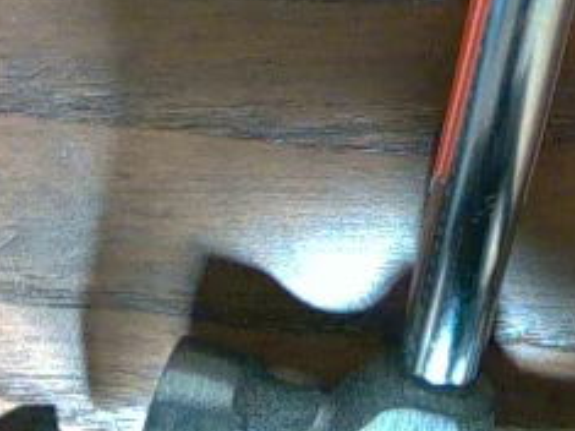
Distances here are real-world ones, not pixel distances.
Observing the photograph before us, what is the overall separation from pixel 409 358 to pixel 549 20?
0.04 metres

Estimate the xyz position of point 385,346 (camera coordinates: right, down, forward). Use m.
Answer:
(0.012, 0.015, 0.094)

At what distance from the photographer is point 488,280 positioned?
0.08 metres

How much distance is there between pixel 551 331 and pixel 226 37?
0.05 metres

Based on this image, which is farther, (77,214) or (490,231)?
(77,214)

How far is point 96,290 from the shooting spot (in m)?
0.10

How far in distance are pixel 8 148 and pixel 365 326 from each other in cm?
4.8

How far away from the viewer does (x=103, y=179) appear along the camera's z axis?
99 millimetres

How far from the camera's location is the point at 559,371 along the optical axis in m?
0.10

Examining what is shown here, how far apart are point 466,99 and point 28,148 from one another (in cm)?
5.3

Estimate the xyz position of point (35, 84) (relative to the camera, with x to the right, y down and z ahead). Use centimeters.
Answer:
(-2.9, -1.5, 9.6)

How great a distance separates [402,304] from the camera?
0.10 meters

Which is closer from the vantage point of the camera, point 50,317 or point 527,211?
point 527,211

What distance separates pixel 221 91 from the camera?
91mm

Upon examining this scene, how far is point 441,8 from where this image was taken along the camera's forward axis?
0.08m

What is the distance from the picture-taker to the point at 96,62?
9.4cm

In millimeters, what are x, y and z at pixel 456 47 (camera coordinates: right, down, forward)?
(18, -18, 83)

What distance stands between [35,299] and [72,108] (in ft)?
0.09

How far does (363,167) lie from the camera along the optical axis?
0.09 meters

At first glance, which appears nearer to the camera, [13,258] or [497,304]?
[497,304]

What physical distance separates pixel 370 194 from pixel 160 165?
0.03 meters
